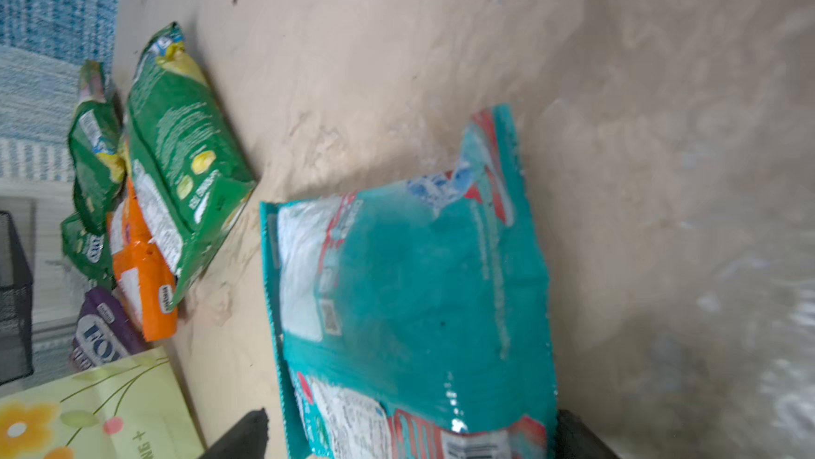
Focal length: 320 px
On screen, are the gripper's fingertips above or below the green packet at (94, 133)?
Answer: In the 2D image, the gripper's fingertips are below the green packet at (94, 133).
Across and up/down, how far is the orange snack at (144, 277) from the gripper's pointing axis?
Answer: The sideways and vertical offset from the gripper's axis to the orange snack at (144, 277) is 9.0 in left and 2.2 in down.
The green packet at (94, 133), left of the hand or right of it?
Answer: Hmm, left.
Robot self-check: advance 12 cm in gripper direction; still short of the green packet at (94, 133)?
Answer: yes
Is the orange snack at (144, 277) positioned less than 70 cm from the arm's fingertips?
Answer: yes
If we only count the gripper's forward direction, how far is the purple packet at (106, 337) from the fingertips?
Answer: About 9.0 in.
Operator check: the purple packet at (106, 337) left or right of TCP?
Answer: From what I can see, left.
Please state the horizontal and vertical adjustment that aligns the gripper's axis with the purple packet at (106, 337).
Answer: Move the gripper 13.7 in left and 6.4 in down.
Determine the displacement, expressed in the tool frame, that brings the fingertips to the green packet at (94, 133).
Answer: The fingertips will meet the green packet at (94, 133) after a gripper-frame move of 13.0 in left, 1.6 in up and 11.6 in forward.
